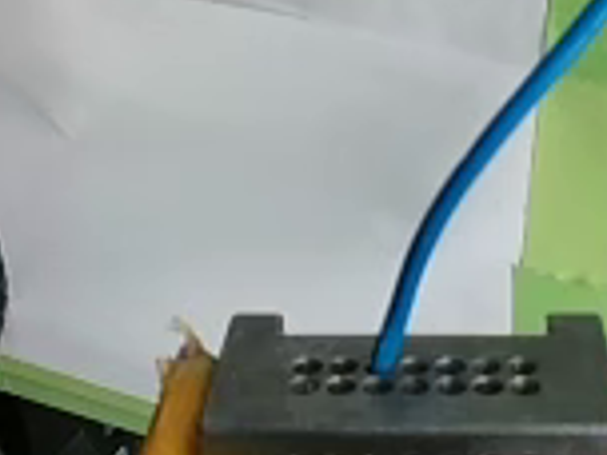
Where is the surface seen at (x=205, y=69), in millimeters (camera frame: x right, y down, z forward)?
(-29, -47, 364)

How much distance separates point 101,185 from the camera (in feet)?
1.394

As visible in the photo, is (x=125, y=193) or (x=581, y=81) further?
(x=125, y=193)

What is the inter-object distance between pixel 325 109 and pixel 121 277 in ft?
0.437

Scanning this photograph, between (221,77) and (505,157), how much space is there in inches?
3.64

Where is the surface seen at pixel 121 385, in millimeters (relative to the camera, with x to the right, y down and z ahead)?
(-72, 62, 482)

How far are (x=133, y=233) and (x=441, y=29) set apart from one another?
162 millimetres

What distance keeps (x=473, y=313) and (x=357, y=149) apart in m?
0.064

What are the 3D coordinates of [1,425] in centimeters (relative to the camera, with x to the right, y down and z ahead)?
(-22.1, 14.6, 90.5)

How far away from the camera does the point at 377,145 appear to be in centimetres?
34.4

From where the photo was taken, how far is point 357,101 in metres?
0.339

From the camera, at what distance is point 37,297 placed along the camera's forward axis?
1.570 ft

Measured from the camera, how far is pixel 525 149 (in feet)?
1.041

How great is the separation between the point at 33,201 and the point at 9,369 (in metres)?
0.091

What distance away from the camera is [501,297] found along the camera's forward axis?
0.356 metres

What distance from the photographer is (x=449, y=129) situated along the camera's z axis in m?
0.328

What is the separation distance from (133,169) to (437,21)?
5.55 inches

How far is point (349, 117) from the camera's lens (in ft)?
1.128

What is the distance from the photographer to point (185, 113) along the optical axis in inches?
15.00

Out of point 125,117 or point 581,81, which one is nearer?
point 581,81
